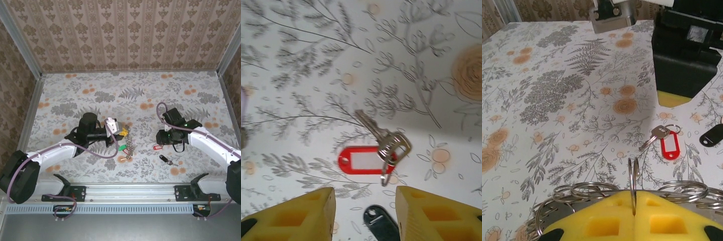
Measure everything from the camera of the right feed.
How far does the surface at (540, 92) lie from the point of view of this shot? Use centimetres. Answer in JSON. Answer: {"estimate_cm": 43.7}
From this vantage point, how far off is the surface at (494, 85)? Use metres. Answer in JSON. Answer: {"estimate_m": 0.483}
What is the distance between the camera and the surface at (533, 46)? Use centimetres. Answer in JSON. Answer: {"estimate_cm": 58.4}
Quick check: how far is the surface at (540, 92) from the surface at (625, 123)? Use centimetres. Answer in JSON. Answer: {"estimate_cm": 18.7}
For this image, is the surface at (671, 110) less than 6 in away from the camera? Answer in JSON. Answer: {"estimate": false}
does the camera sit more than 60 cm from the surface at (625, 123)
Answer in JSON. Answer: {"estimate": false}
